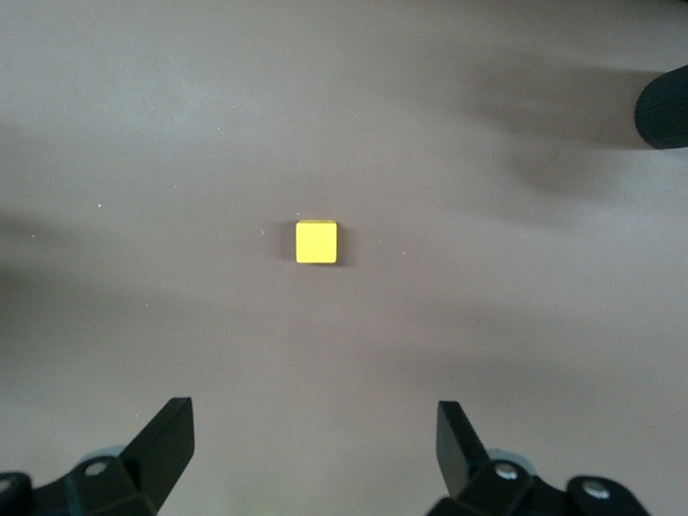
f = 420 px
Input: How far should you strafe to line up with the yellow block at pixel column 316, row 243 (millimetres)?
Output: Left: 23 mm
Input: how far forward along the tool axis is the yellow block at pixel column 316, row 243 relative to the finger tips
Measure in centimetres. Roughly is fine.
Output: 36 cm
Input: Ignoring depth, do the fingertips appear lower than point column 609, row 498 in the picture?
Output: No
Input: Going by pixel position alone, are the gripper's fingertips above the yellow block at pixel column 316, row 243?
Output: No
